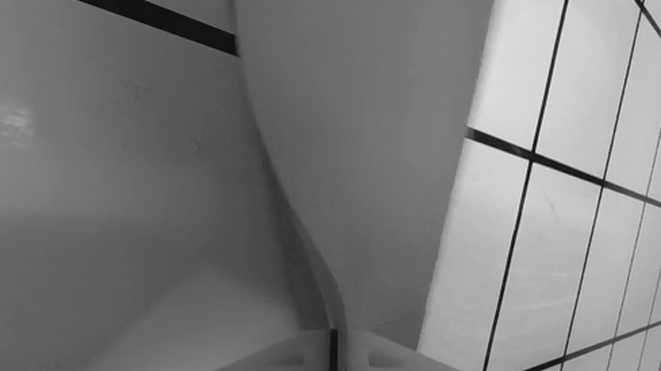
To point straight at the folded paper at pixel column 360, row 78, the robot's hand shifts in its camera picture up.
